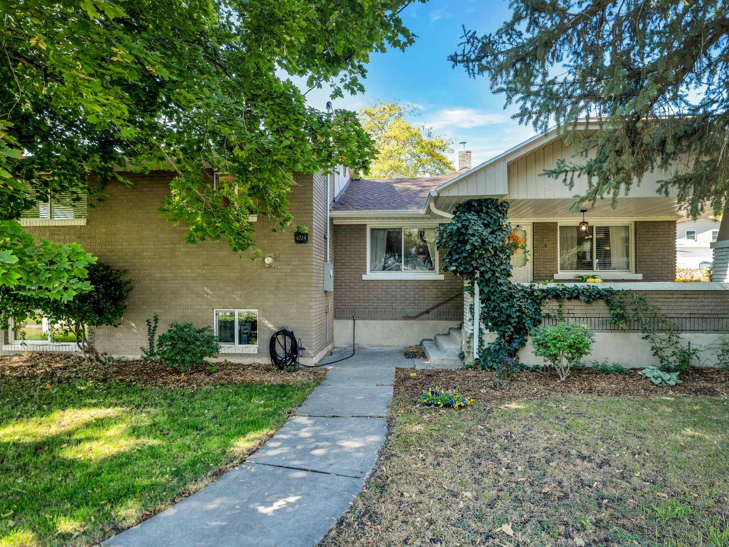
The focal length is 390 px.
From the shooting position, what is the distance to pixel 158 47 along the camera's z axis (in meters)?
4.87

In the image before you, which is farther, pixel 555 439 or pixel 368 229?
pixel 368 229

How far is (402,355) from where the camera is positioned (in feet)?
29.5

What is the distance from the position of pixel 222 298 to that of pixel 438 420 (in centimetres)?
528

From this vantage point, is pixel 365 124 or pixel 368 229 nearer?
pixel 368 229

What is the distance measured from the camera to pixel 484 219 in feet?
24.5

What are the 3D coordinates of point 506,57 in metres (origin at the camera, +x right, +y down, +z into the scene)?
(1.66, -2.52, 4.55)

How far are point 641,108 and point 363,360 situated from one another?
641 centimetres

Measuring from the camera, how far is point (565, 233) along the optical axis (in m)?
10.3

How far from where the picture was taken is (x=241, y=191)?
23.2 feet

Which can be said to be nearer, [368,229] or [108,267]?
[108,267]

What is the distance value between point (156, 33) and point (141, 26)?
1.73ft

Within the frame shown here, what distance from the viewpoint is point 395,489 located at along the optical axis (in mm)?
3352

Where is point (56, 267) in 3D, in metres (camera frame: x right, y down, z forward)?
(-2.84, -0.06, 3.60)

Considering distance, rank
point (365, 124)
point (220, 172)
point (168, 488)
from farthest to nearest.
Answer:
point (365, 124), point (220, 172), point (168, 488)

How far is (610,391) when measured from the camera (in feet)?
20.1

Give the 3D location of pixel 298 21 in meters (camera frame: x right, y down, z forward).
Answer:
(-0.81, -3.06, 4.75)

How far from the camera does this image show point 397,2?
5.31 metres

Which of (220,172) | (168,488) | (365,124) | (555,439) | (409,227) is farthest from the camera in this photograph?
(365,124)

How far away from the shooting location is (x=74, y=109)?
508 cm

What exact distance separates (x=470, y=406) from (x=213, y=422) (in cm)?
344

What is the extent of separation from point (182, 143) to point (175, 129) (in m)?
0.23

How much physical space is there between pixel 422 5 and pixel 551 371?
254 inches
